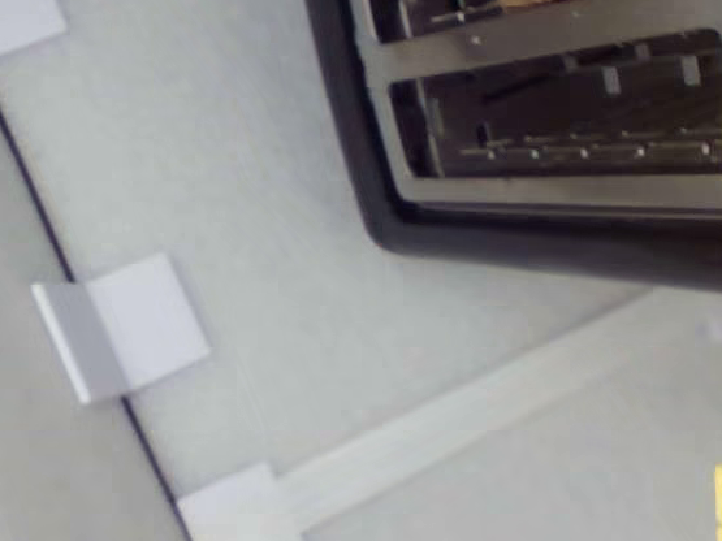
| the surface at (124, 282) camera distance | 559 millimetres |
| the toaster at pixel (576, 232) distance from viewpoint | 448 millimetres |
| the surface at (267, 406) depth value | 575 millimetres |
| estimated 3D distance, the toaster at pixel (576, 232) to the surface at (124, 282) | 256 millimetres |
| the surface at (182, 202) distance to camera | 583 millimetres |
